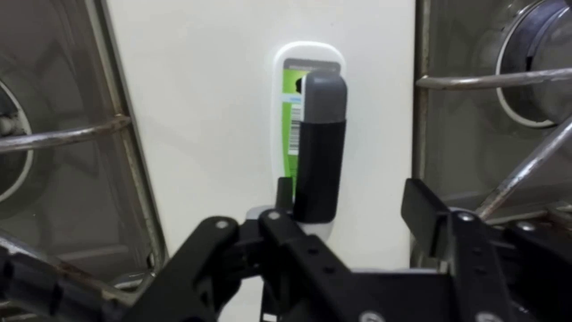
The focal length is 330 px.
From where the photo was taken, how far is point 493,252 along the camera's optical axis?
96 mm

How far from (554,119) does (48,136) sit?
0.292 m

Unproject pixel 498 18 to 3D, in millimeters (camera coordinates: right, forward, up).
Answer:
(136, 214, 94)

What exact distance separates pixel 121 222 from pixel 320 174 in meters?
0.145

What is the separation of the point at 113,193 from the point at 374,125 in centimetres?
17.0

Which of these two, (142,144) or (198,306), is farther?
(142,144)

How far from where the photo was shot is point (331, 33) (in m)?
0.185

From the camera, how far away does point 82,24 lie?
6.90 inches

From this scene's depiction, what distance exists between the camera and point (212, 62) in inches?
7.07

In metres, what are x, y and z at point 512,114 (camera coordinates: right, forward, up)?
(0.160, 0.235, 0.034)

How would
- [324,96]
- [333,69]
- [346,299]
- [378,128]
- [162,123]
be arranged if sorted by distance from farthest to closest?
[378,128], [162,123], [333,69], [324,96], [346,299]

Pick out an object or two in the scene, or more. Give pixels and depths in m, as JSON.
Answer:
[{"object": "black handle", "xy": [321, 169], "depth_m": 0.145}]

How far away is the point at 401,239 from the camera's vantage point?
236 millimetres

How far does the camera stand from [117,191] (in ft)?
0.679

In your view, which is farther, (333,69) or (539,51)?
(539,51)

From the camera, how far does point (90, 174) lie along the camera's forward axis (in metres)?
0.203

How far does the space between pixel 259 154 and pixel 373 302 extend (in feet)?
0.445

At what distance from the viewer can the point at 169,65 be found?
177 mm
